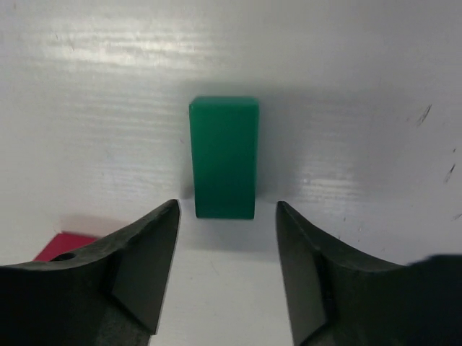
jaw tip to the green block at x=224, y=122 distance: 48 millimetres
